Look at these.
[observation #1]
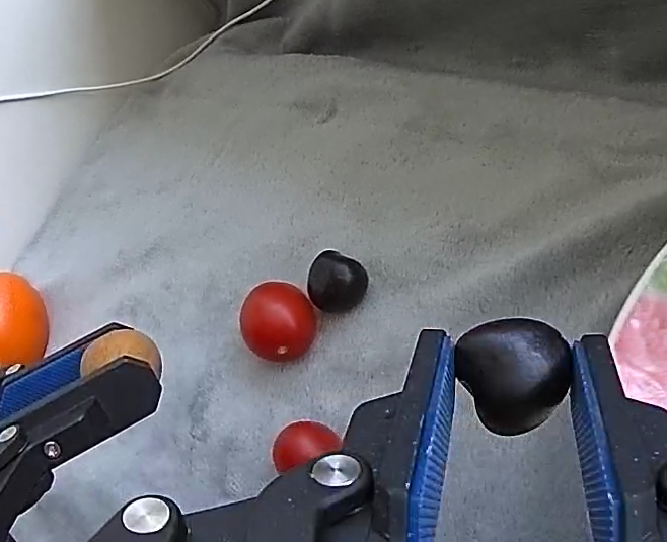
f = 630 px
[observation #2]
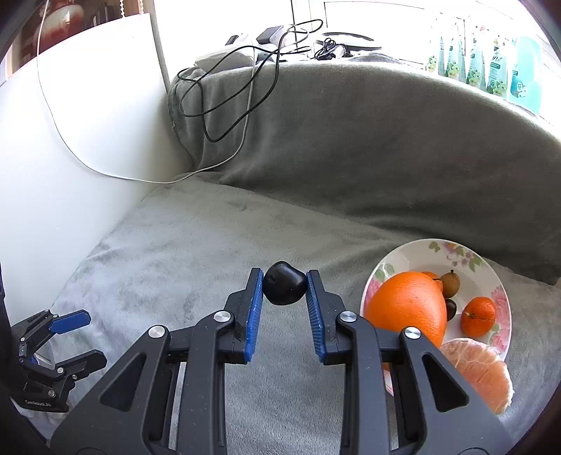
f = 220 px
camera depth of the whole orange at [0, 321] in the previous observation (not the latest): 13.6 inches
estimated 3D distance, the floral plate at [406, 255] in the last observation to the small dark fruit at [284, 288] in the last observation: 6.1 inches
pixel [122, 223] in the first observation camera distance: 15.2 inches
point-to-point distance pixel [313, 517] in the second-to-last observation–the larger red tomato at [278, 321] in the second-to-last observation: 6.7 inches
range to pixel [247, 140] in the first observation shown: 14.0 inches
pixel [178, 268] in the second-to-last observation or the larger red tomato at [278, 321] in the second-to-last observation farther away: pixel [178, 268] in the second-to-last observation
